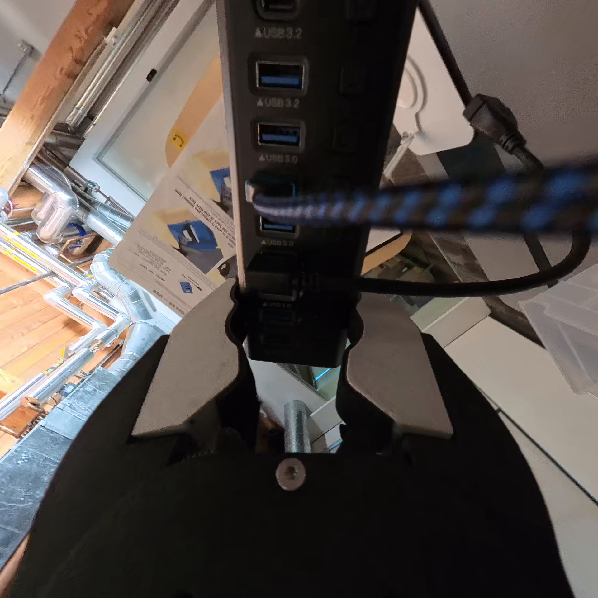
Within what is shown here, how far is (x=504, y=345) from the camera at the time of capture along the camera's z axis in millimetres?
2716

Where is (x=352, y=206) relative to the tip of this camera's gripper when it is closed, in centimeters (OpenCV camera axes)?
(1.3, -1.2, -8.5)

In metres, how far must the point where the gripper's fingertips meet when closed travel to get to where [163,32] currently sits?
4.375

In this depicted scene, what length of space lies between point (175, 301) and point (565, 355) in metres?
0.647

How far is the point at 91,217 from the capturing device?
9.559 ft

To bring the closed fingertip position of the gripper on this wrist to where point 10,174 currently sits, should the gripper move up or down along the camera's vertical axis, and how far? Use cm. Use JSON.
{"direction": "up", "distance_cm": 109.1}

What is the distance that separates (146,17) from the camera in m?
3.074

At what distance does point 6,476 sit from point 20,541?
0.301 metres

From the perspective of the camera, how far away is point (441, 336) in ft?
10.335

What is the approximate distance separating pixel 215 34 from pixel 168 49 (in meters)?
0.585

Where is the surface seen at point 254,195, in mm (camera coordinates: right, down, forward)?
(-15, -36, 86)

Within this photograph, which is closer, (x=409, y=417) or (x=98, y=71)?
(x=409, y=417)

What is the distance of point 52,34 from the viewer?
322.8 cm

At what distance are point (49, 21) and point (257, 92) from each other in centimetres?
560.6

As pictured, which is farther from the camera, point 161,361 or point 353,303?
point 353,303

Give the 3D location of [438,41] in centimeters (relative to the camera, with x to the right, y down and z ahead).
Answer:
(15.6, -28.7, 28.0)

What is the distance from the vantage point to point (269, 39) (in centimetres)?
6.5

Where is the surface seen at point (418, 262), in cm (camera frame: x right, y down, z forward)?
(185.8, -57.6, 391.2)

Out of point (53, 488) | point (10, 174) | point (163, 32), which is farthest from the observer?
point (163, 32)

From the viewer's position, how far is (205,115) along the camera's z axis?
321 millimetres

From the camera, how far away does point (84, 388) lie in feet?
5.764

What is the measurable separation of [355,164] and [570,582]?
2.924 metres

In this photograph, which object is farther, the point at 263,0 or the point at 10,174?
the point at 10,174

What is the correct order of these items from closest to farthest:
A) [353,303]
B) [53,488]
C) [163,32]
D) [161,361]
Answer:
1. [53,488]
2. [161,361]
3. [353,303]
4. [163,32]

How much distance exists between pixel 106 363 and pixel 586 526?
419.7 cm

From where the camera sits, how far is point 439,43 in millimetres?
280

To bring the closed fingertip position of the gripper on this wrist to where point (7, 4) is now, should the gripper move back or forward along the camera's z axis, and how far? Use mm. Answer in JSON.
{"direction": "forward", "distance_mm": 2937}
